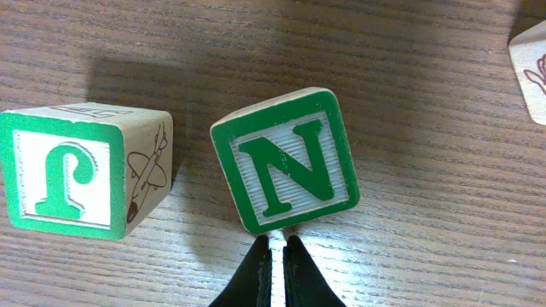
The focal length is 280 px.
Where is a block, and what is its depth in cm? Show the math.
Location: (279, 140)
Edges: (226, 178), (347, 142)
Apparent span = sqrt((347 - 226)^2 + (178 - 142)^2) = 126 px
Actual span: about 2.9 cm
Distance from the camera = focal length * actual span / apparent span = 280 * 2.9 / 126 = 6.4 cm
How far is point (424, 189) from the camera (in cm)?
9.8
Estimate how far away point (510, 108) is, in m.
0.091
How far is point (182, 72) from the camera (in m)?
0.090
